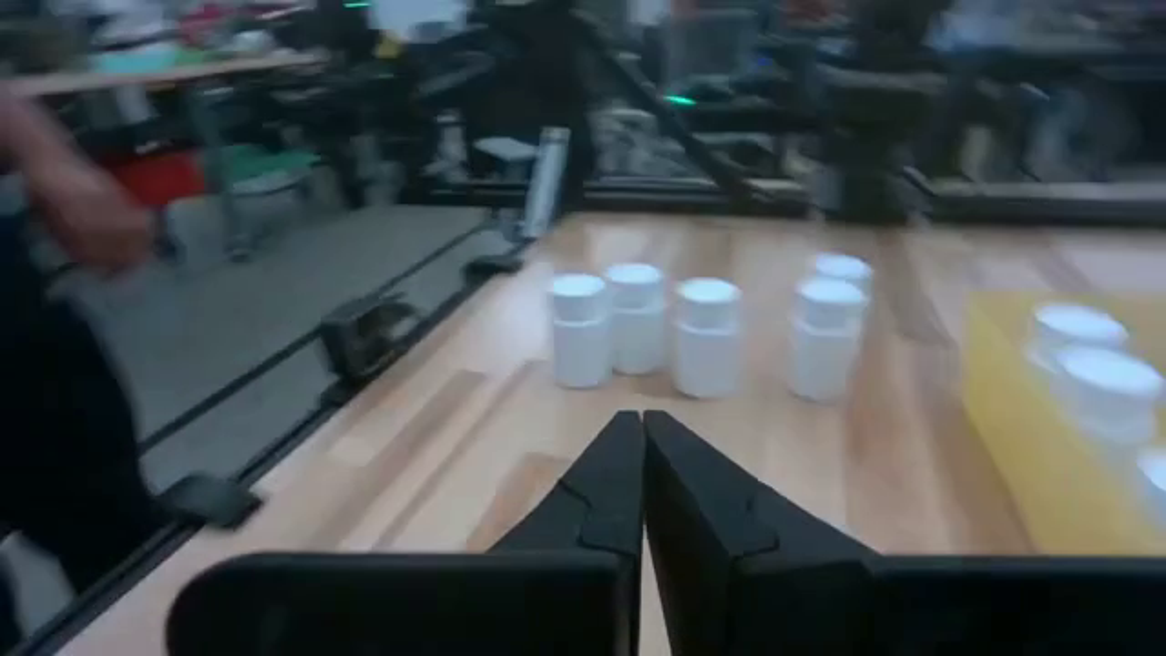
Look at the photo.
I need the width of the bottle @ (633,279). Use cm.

3.6

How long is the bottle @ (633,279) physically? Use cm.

7.6

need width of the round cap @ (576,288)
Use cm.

3.4

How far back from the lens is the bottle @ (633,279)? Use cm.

39.2

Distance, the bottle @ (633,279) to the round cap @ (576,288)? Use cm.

3.9

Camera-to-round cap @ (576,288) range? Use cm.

38.5

